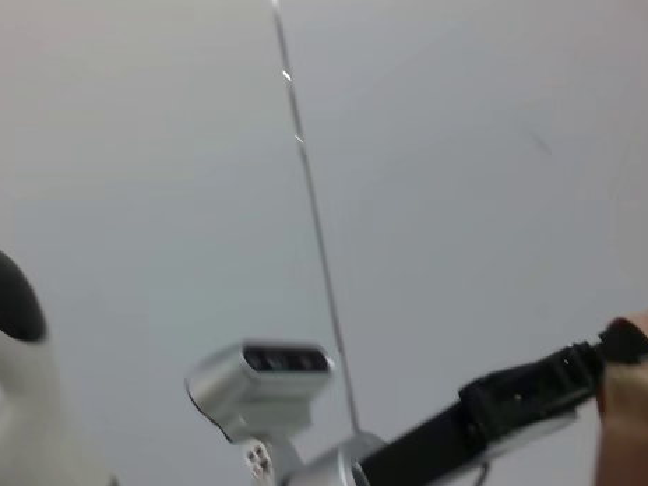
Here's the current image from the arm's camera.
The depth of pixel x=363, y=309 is 32.5 in.
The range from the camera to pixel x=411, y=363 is 32.4 in.
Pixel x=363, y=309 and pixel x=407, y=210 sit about 4.3 in from each other.
